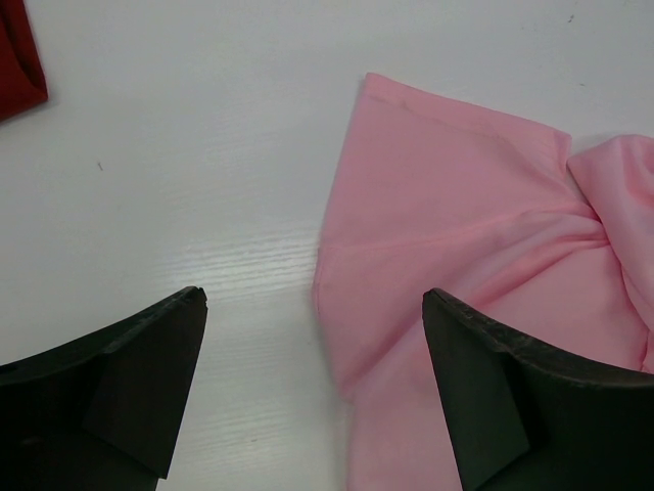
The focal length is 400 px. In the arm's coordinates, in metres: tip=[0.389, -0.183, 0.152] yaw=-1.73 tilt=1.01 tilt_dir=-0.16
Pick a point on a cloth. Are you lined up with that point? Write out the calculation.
Cloth: at (453, 199)
Spot straight below the gripper: (324, 296)
Offset right in the image ≈ 0.091 m
Offset up in the image ≈ 0.067 m
Image right, in the arm's axes = (cos(yaw), sin(yaw)) = (cos(-1.73), sin(-1.73)) = (-0.159, -0.987)
Image up, in the arm's axes = (-sin(yaw), cos(yaw)) = (0.987, -0.159)
Move = offset right × image right + offset up × image up = 0.091 × (-0.159, -0.987) + 0.067 × (0.987, -0.159) = (0.052, -0.100) m
Goal = tip + move = (0.389, -0.183) + (0.052, -0.100) = (0.441, -0.283) m
Length of the move = √(0.052² + (-0.100)²) = 0.113 m
Lined up (within 0.02 m)? 0.113 ≥ 0.02, so no
